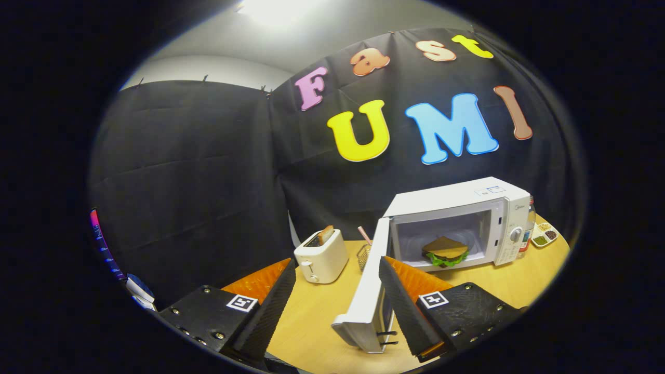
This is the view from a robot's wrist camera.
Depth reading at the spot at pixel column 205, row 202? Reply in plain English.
Roughly 61.4 cm.

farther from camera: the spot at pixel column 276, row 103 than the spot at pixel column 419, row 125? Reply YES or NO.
YES

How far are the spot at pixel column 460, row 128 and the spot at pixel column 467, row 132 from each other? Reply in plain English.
Best guess: 3.7 cm.

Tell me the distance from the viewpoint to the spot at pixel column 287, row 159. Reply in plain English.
Around 101.2 cm.

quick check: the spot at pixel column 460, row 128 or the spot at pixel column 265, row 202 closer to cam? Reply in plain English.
That's the spot at pixel column 460, row 128.

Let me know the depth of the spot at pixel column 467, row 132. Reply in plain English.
About 49.8 cm.

